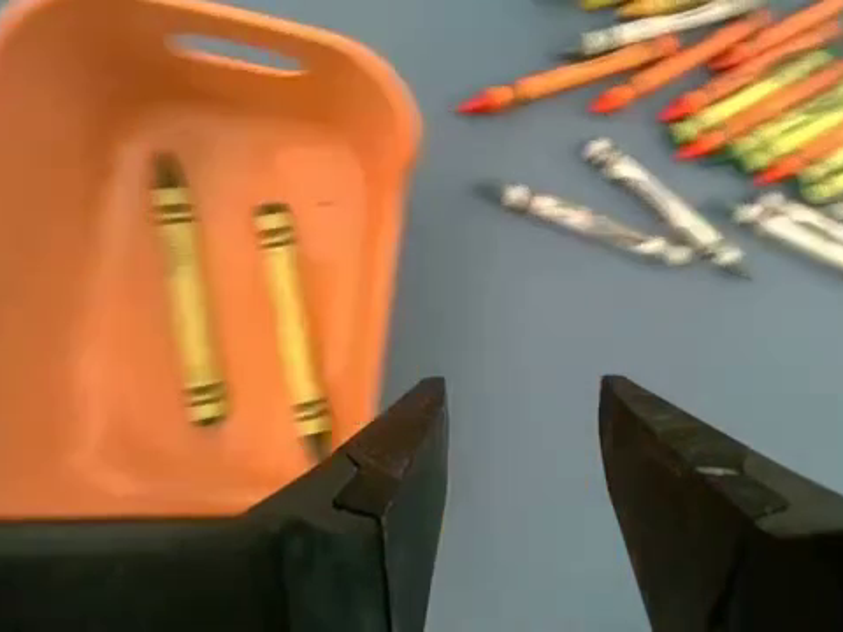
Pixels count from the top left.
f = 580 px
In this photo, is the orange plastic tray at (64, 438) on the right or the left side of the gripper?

left

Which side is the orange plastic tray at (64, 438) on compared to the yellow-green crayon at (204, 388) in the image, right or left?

left

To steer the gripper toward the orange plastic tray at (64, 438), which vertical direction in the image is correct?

down

